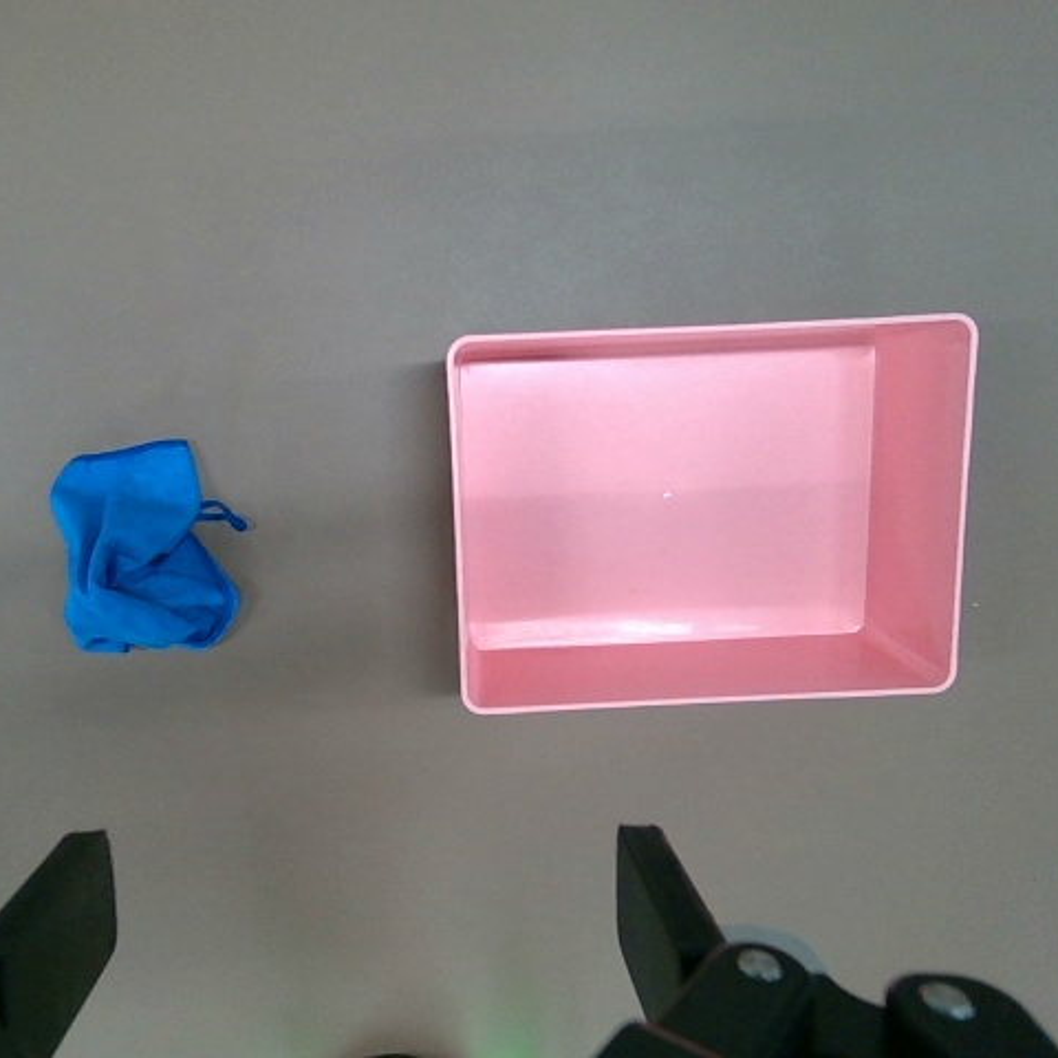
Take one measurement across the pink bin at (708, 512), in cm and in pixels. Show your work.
Physical size ~ 33.1 cm
Edges: (456, 526), (963, 503)
Size in the image = sqrt((963 - 456)**2 + (526 - 503)**2) = 508 px
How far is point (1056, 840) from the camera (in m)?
0.67
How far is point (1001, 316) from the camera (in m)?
0.60
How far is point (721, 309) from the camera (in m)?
0.60
